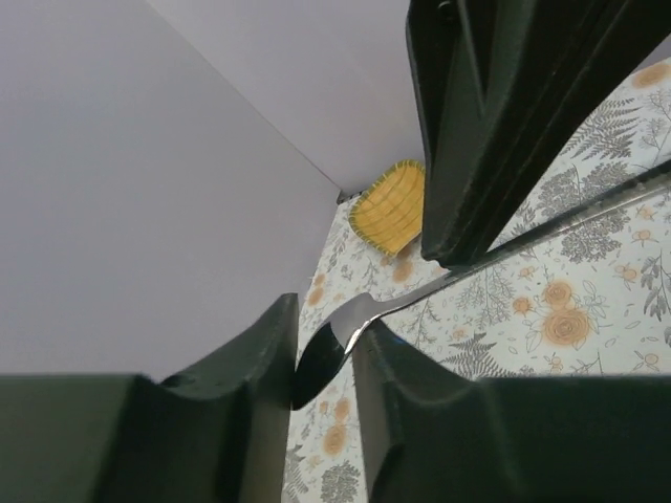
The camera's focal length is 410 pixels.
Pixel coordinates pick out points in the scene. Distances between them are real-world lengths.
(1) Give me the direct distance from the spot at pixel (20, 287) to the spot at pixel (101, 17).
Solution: 45.2 centimetres.
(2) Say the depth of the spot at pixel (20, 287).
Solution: 51.1 centimetres.
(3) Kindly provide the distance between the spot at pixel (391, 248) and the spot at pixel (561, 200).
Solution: 24.6 centimetres.
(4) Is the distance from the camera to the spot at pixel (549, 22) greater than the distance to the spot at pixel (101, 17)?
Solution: No.
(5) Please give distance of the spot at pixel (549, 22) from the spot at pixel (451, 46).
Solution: 4.5 centimetres.
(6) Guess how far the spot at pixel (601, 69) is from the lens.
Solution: 8.0 centimetres.
